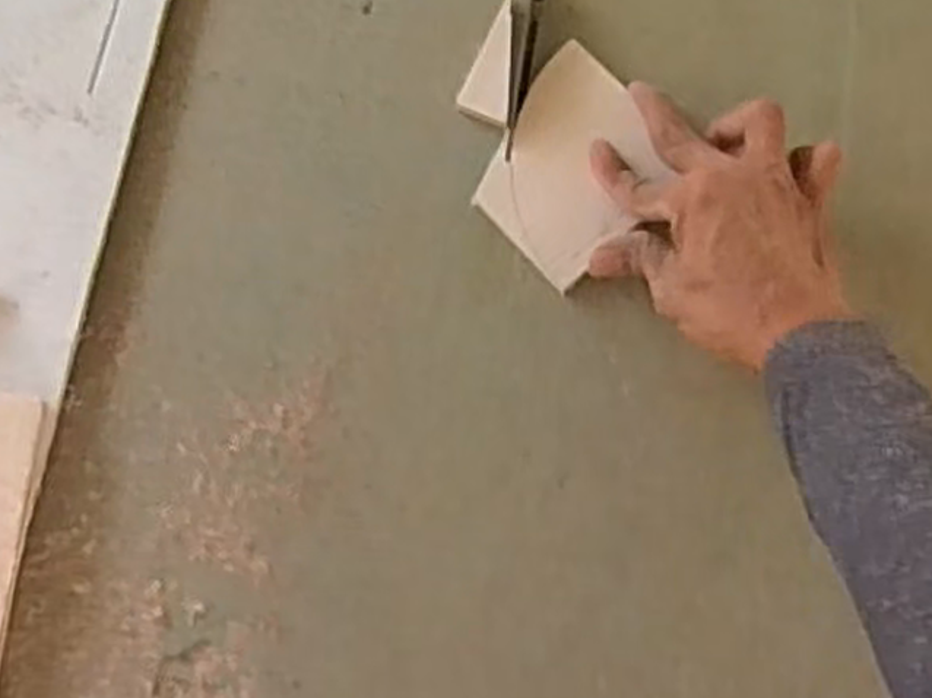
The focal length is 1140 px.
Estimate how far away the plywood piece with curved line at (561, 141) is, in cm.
59.0
